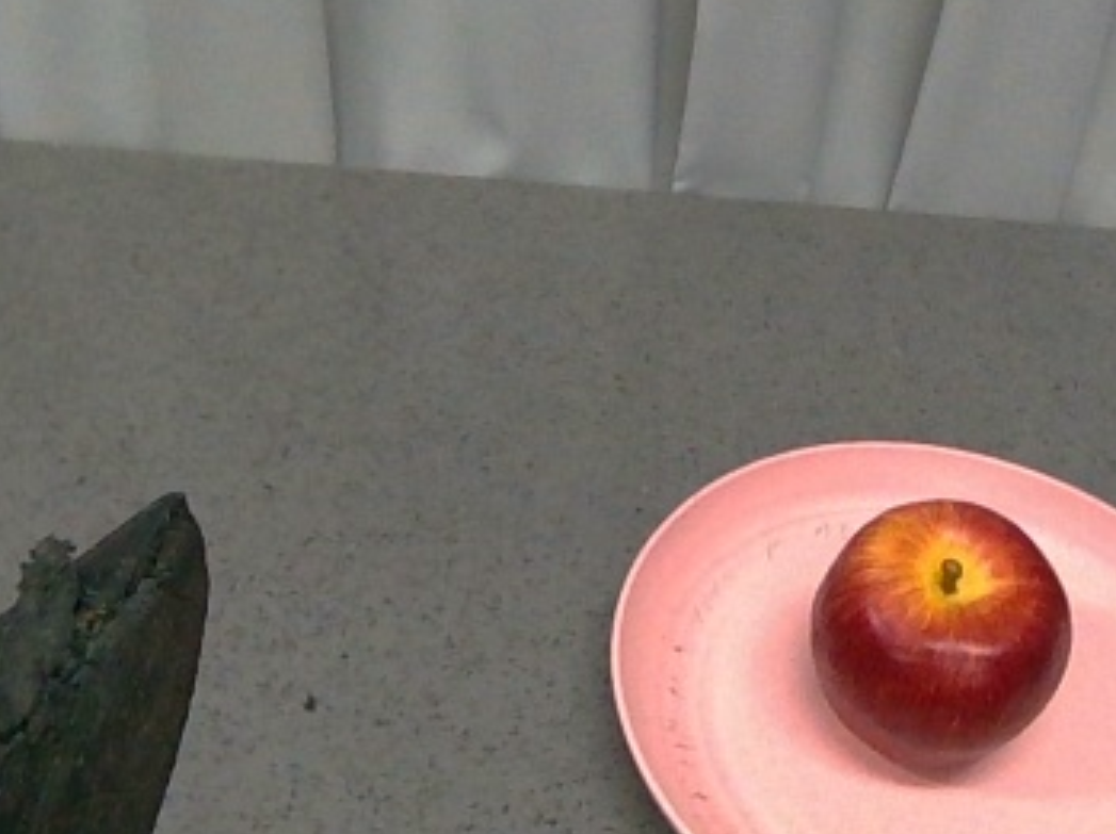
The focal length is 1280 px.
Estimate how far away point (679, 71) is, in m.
0.723
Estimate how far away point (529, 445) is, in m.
0.549
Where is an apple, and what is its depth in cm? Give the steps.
Position in the image: (941, 618)
Opposite edges: (844, 726), (1030, 540)
Size in the image = sqrt((1030 - 844)^2 + (726 - 540)^2) = 263 px
Actual size ≈ 8.2 cm
Depth = focal length * actual size / size in the image = 1280 * 8.2 / 263 = 39.9 cm
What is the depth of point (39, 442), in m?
0.534
